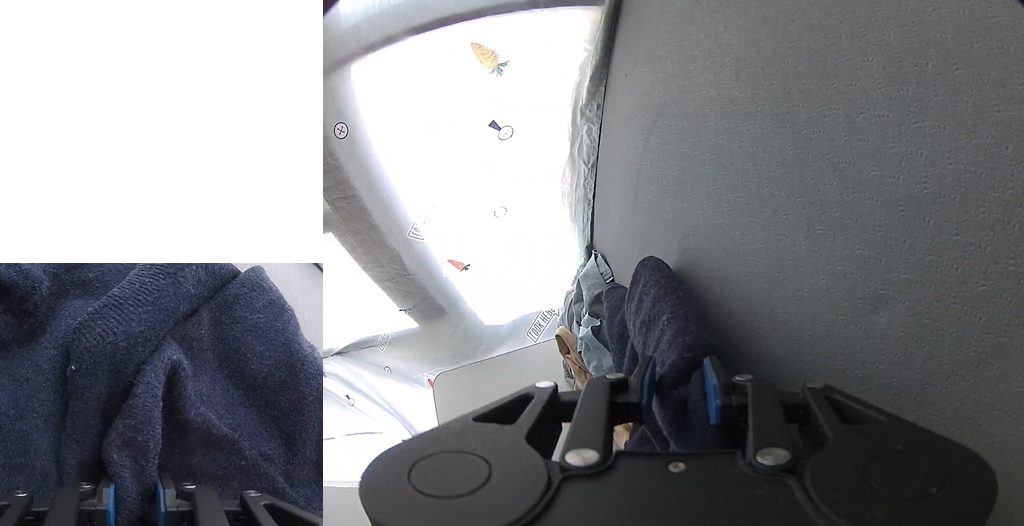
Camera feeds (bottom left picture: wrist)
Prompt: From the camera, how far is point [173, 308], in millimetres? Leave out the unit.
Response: 145

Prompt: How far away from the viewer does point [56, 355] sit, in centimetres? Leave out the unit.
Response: 13.9

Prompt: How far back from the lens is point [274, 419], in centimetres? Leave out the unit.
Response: 16.0

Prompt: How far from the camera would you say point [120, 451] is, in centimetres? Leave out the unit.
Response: 11.5

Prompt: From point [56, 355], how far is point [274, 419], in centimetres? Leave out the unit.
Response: 12.3

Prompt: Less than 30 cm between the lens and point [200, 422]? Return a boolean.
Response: True

